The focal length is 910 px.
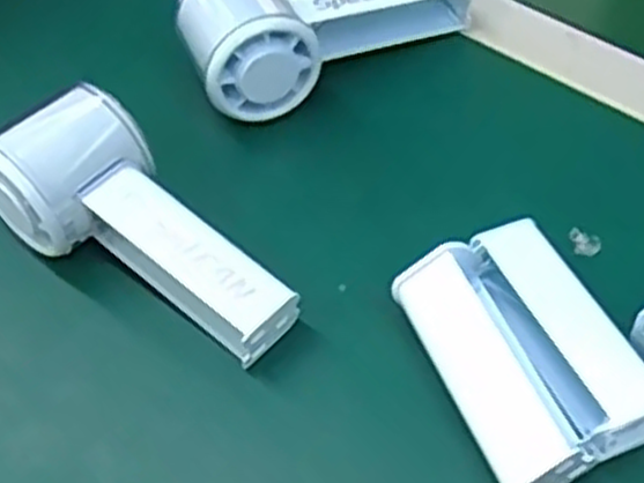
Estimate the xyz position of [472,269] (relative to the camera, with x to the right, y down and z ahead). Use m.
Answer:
(0.062, 0.012, 0.374)

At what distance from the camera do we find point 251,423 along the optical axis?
366 millimetres

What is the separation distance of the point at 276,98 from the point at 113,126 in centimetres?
8.2

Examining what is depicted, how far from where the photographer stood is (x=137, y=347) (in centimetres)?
38.9

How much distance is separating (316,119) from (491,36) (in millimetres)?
107

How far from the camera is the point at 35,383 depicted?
390 millimetres

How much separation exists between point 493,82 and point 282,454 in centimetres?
24.9

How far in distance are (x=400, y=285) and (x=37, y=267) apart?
0.164 meters

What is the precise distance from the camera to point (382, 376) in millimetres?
371

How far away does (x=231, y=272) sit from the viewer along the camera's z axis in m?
0.376

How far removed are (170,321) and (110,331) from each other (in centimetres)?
2.7

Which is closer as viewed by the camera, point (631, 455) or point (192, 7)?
point (631, 455)

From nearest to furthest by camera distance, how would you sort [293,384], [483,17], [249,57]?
[293,384] < [249,57] < [483,17]

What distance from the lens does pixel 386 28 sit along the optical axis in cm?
48.0

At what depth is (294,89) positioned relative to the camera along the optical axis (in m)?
0.456

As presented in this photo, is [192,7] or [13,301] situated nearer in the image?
[13,301]

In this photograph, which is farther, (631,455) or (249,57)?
(249,57)

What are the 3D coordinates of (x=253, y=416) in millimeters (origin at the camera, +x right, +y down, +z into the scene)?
(-27, 70, 368)

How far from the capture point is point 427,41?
19.34 inches

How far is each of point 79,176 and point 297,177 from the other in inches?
5.39

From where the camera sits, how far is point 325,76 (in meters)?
0.481

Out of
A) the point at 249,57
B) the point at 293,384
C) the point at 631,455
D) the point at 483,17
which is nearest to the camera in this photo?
the point at 631,455

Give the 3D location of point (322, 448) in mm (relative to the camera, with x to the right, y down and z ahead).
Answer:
(0, 81, 356)
